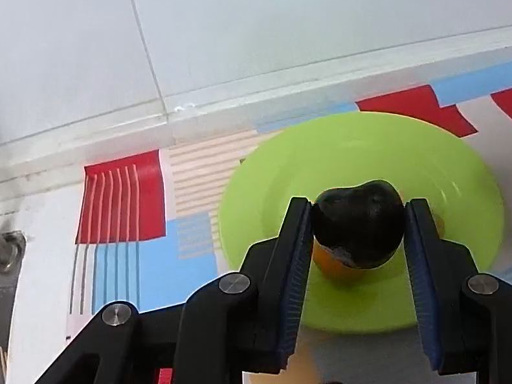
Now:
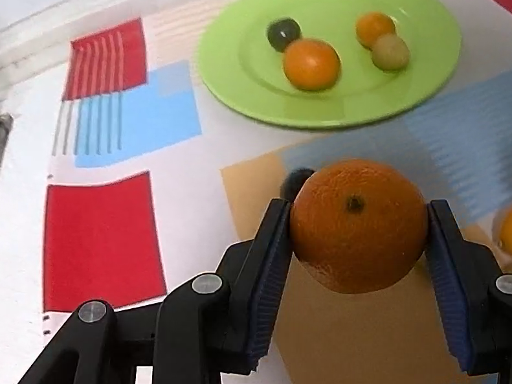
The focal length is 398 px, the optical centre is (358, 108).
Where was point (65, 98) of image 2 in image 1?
[79, 240]
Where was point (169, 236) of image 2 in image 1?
out of view
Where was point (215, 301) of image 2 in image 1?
on the gripper
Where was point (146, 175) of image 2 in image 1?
hidden
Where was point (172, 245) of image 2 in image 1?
out of view
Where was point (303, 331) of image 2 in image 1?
out of view
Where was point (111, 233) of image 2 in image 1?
out of view
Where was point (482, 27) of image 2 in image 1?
out of view
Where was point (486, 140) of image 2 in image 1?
out of view
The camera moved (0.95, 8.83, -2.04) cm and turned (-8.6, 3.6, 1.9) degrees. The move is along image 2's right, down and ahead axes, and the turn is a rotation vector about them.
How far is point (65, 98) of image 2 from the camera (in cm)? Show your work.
Same point in image 1: (79, 240)
Lens distortion: too large to triangulate
Depth by eye ≈ 28.3 cm
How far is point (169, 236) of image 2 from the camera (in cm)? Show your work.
Same point in image 1: out of view, so can't triangulate
Depth by eye ≈ 21.0 cm
